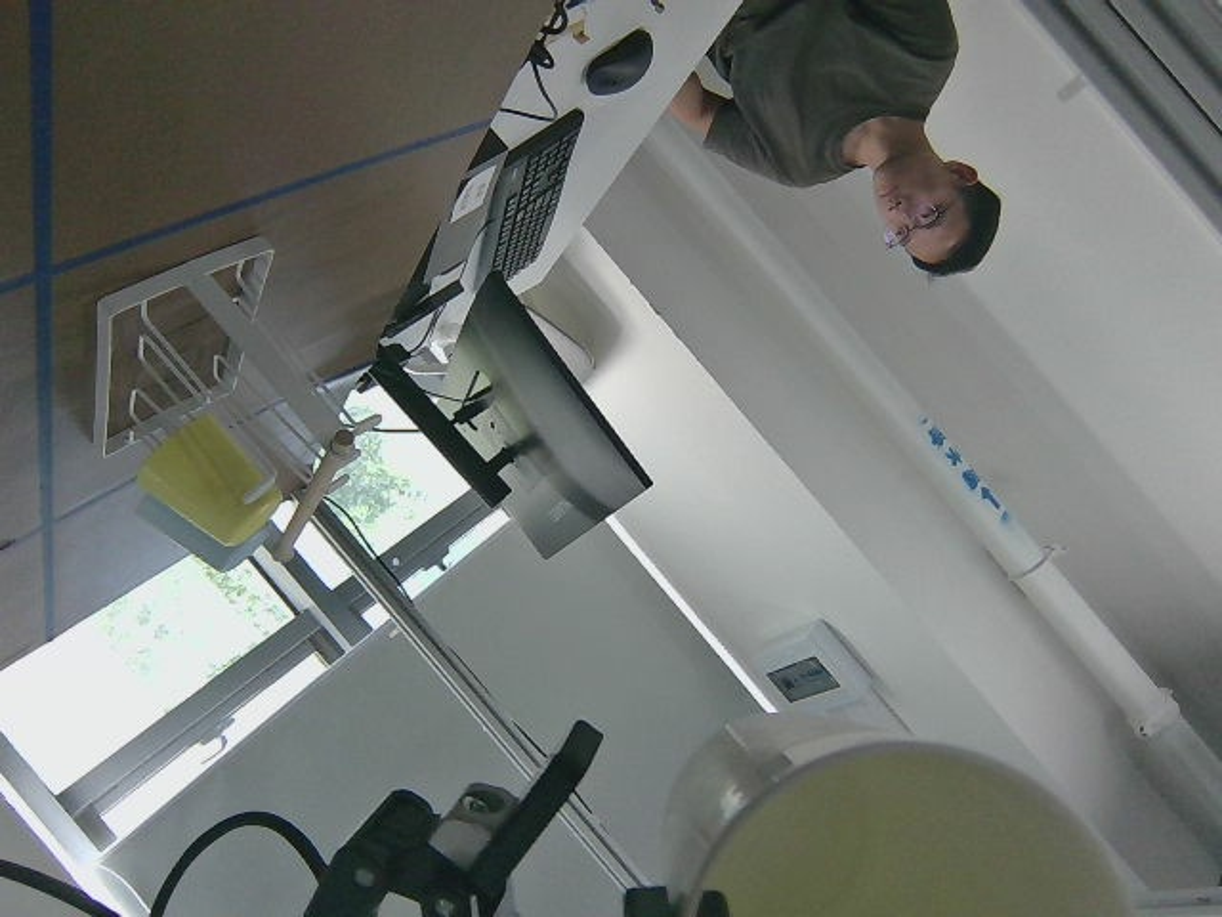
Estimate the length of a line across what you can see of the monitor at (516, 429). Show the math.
True size ≈ 30.8 cm
Endpoints: (455, 349), (590, 527)
Apparent size = √((590 − 455)² + (527 − 349)²) = 223 px
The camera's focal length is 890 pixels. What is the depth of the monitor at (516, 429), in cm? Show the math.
Distance = focal length × true size / apparent size = 890 × 30.8 / 223 = 122.9 cm
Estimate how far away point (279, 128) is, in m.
0.574
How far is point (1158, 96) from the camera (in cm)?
46.6
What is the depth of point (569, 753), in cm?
19.9
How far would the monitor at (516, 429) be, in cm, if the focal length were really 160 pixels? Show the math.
Distance = focal length × true size / apparent size = 160 × 30.8 / 223 = 22.1 cm
